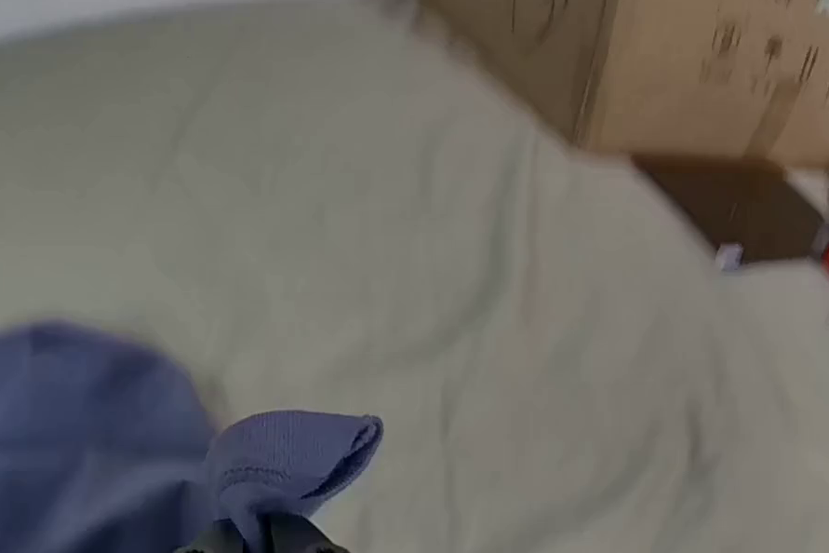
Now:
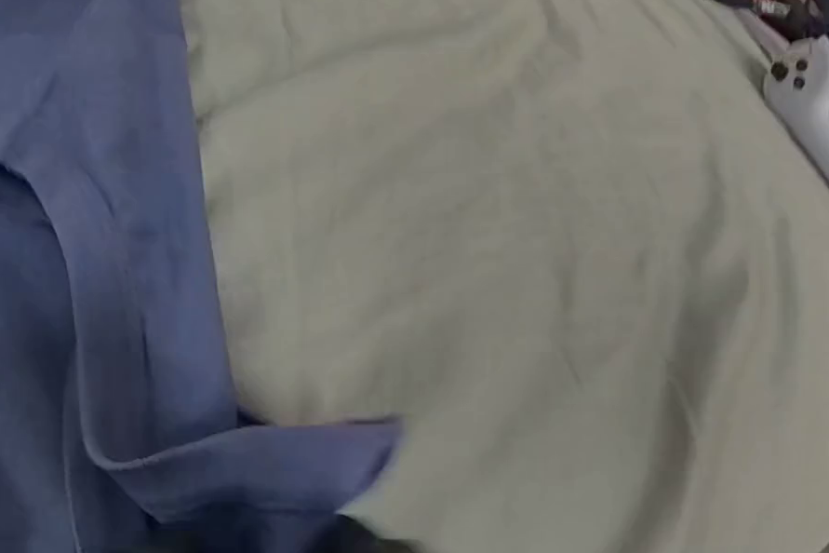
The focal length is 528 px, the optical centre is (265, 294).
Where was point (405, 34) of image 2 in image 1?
[561, 508]
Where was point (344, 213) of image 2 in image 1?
out of view
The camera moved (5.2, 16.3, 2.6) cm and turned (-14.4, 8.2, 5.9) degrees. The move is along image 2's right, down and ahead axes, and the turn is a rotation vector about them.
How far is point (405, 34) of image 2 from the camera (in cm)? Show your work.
Match in image 1: (561, 508)
Lens distortion: too large to triangulate
Depth by eye ~ 24.1 cm
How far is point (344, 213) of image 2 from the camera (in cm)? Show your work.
Match in image 1: out of view, so can't triangulate
Depth by eye ~ 18.7 cm
